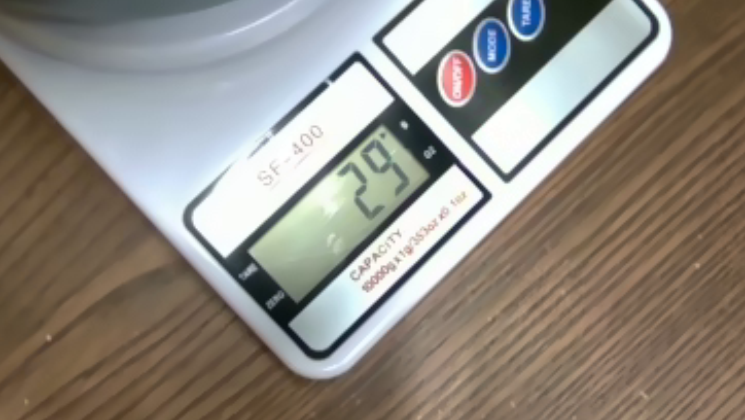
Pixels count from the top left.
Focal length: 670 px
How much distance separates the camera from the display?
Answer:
18.4 centimetres or so.
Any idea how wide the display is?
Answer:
Roughly 2.0 centimetres.
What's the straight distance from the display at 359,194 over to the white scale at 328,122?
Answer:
Somewhere around 2.1 centimetres.
